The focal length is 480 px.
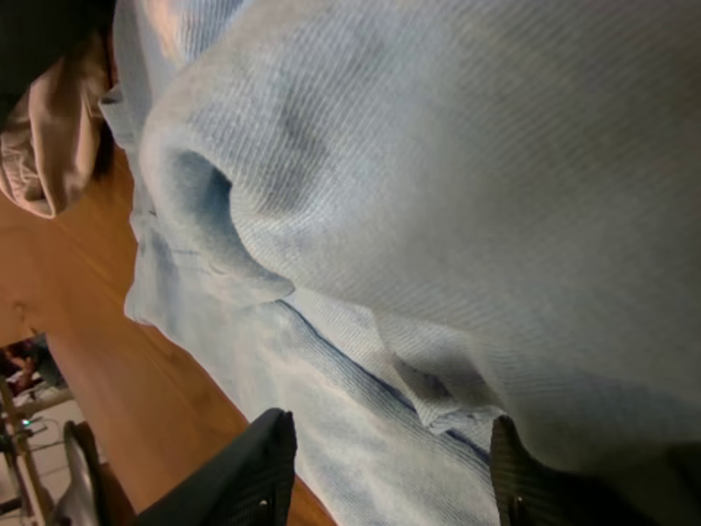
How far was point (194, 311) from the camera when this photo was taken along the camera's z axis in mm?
204

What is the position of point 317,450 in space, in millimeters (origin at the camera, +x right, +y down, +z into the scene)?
(-10, 59, 151)

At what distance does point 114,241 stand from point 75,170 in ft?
0.160

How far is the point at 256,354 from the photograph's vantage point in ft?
0.551

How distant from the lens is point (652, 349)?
0.193 feet

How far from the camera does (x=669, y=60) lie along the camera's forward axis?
0.167 feet

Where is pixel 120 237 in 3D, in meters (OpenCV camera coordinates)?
(-0.127, -0.014, 0.275)

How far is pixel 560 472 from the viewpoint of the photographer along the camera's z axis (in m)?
0.064

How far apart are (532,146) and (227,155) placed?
48 mm

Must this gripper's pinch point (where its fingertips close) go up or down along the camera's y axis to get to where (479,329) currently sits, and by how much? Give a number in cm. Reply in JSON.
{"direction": "up", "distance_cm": 2.4}

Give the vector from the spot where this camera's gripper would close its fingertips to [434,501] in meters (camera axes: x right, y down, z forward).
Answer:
(0.013, 0.024, 0.020)

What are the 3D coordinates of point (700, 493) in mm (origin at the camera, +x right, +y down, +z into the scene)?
(54, 36, 69)

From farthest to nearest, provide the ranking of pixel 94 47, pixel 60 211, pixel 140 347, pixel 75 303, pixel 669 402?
pixel 75 303 > pixel 140 347 > pixel 60 211 > pixel 94 47 > pixel 669 402

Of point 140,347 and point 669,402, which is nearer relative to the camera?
point 669,402

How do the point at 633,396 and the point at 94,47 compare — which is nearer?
the point at 633,396

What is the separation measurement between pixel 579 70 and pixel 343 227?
4.0 centimetres

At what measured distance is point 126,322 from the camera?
30.6 cm

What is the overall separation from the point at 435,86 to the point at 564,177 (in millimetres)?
21

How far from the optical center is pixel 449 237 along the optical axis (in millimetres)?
69

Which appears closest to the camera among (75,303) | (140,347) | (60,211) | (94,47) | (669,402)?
(669,402)

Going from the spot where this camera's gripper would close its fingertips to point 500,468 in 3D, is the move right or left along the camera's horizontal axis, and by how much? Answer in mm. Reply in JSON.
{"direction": "right", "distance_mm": 20}

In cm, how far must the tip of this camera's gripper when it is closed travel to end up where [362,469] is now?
4.7

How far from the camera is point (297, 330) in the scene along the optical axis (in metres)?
0.144

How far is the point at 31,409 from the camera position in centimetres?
276.6

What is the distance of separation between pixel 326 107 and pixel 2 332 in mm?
760

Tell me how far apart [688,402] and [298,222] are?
2.48 inches

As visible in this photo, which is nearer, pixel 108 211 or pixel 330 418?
pixel 330 418
